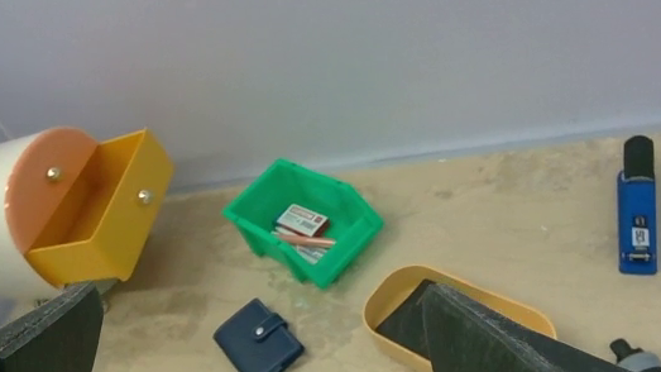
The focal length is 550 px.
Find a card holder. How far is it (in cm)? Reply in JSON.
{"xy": [254, 338], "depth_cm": 65.8}
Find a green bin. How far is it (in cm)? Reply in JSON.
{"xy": [288, 185], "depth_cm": 78.0}
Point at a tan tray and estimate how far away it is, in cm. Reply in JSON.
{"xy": [403, 280], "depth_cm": 61.6}
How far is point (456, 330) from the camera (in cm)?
12.5
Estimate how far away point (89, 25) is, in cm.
79.5
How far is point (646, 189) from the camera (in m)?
0.551
